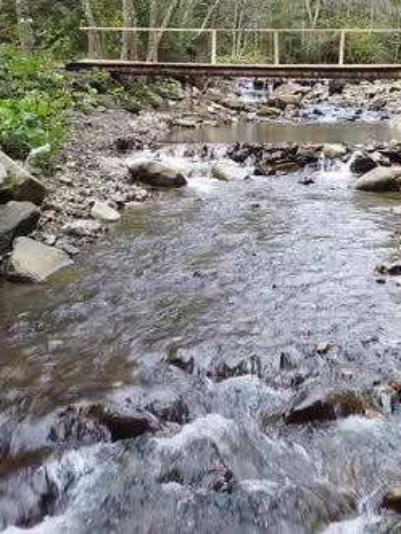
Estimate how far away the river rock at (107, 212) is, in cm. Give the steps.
Edges: (91, 207), (121, 216)
Physical span ≈ 40.2 cm
Apparent span = √((121 − 91)² + (216 − 207)²) = 31 px
Focal length ≈ 610 px
Depth = focal length × physical span / apparent span = 610 × 40.2 / 31 = 791.0 cm
